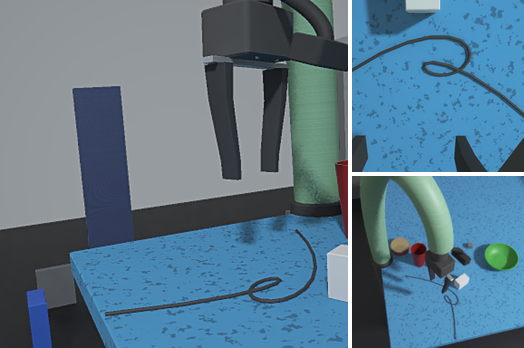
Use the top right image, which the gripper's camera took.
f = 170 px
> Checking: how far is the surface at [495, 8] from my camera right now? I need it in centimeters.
about 19.4 centimeters
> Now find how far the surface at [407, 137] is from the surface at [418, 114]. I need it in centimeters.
about 4.0 centimeters
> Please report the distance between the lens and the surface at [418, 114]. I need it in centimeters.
about 23.2 centimeters
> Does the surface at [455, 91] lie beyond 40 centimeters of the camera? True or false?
false
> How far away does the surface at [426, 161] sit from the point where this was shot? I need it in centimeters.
about 26.0 centimeters
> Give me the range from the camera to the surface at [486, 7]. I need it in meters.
about 0.193 meters
